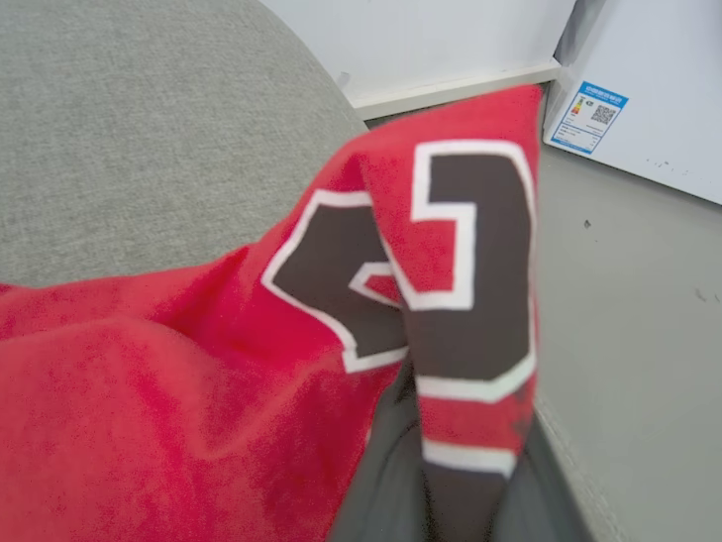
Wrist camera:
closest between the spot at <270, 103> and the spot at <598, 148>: The spot at <270, 103>
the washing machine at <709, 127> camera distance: 648 mm
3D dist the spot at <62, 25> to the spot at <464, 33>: 535 mm
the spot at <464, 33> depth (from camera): 654 mm
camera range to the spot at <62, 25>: 247 mm
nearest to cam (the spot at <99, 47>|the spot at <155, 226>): The spot at <155, 226>
